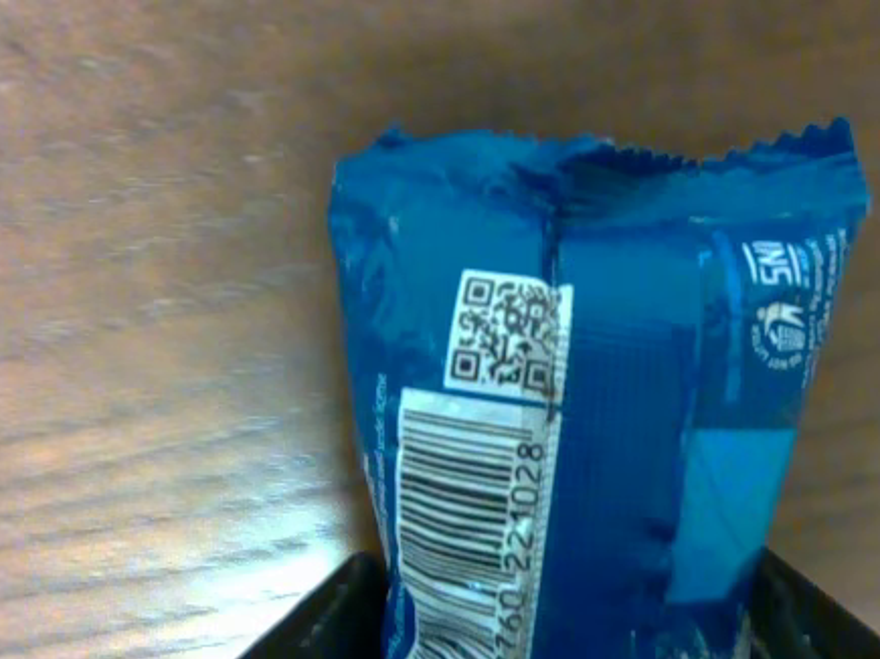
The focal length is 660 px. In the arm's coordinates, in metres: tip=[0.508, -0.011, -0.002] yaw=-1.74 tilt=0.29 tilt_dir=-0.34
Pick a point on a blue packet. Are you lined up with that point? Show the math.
Blue packet: pixel (589, 281)
Spot straight below the gripper: (534, 602)
Offset right in the image ≈ 0.003 m
Offset up in the image ≈ 0.046 m
Image right, in the arm's axes = (cos(yaw), sin(yaw)) = (cos(-1.74), sin(-1.74)) = (-0.168, -0.986)
Image up, in the arm's axes = (-sin(yaw), cos(yaw)) = (0.986, -0.168)
Move = offset right × image right + offset up × image up = 0.003 × (-0.168, -0.986) + 0.046 × (0.986, -0.168) = (0.045, -0.011) m
Target = tip + move = (0.508, -0.011) + (0.045, -0.011) = (0.553, -0.022) m
Length of the move = √(0.045² + (-0.011)²) = 0.046 m
Lined up (within 0.02 m)? 0.046 ≥ 0.02, so no
